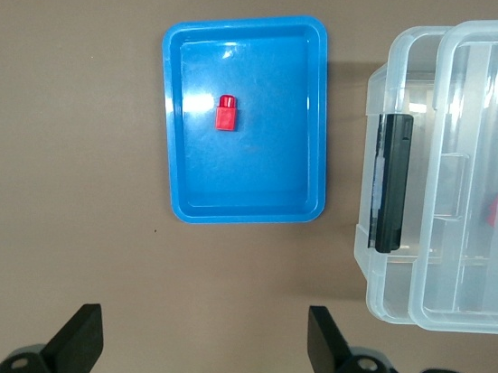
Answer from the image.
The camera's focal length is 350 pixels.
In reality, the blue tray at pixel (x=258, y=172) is 26.4 cm wide.
